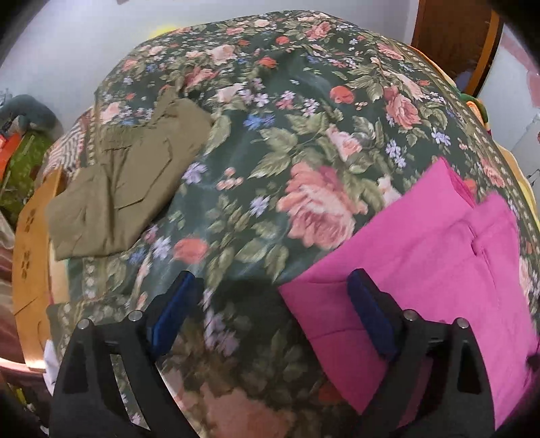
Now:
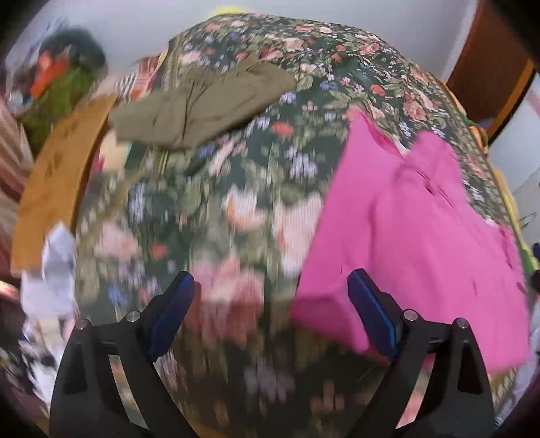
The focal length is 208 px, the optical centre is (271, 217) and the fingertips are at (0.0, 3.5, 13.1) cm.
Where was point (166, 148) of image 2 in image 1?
[100, 254]
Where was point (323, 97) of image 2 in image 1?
[250, 150]
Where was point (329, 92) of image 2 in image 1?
[259, 134]
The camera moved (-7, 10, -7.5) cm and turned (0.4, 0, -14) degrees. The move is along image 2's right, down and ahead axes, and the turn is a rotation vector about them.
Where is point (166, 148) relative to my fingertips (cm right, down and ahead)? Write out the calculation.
In image 1: (100, 254)
Lens distortion: too large to triangulate
Estimated depth: about 27.6 cm
Right of the camera: about -16.0 cm
Down from the camera: about -10.6 cm
From the fingertips = (right, down, depth) - fingertips = (-16.0, -10.6, 27.6) - (0.0, 3.5, 13.1) = (-16.0, -14.1, 14.5) cm
Between the fingers? no
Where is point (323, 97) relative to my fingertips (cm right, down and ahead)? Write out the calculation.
In image 1: (250, 150)
Lens distortion: too large to triangulate
Estimated depth: about 23.0 cm
Right of the camera: about 6.7 cm
Down from the camera: about -15.5 cm
From the fingertips = (right, down, depth) - fingertips = (6.7, -15.5, 23.0) - (0.0, 3.5, 13.1) = (6.7, -19.0, 9.9) cm
Between the fingers? no
